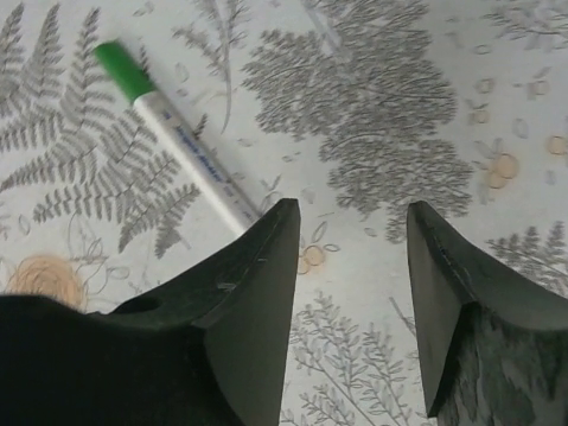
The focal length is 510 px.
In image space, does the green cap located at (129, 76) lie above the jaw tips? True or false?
True
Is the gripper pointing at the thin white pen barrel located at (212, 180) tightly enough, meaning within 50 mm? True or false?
False
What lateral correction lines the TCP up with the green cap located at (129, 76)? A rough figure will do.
Left 102 mm
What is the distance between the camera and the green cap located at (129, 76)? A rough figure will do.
231 mm
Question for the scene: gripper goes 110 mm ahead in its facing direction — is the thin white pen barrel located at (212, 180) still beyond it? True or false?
False
